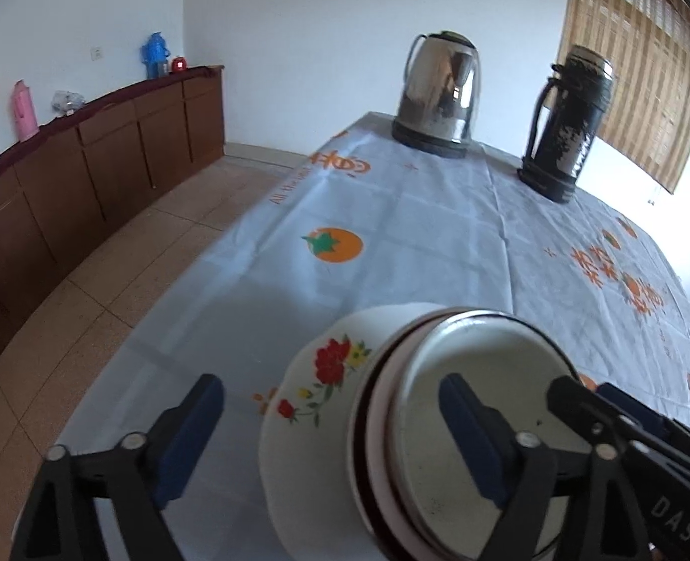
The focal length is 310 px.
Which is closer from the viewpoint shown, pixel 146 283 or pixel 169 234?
pixel 146 283

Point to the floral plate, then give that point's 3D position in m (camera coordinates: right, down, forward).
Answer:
[308, 418], at (-0.017, 0.067, 0.138)

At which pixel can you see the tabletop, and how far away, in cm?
(439,233), 33.5 cm

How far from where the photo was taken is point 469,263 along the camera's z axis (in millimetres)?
303

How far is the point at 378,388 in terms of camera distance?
3.89 inches

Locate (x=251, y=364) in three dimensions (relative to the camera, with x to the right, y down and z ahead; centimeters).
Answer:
(-6.3, 5.6, 19.3)

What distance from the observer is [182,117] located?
1.636 m

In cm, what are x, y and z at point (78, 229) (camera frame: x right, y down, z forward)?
(-145.4, -30.4, 119.8)

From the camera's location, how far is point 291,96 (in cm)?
180.9

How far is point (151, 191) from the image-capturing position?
1.663 metres

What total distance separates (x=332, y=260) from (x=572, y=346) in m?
0.257

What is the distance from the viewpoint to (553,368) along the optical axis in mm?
120

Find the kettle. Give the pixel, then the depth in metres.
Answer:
(439, 98), 0.471 metres

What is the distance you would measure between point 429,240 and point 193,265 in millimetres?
239

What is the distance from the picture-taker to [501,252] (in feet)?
1.077

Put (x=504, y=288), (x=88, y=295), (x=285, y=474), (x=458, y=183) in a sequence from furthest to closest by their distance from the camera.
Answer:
(x=88, y=295) > (x=458, y=183) > (x=504, y=288) > (x=285, y=474)

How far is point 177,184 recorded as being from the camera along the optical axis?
1.880 metres

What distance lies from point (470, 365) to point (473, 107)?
55.6 cm

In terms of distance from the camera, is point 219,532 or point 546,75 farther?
point 546,75

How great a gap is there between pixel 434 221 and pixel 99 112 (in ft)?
5.696
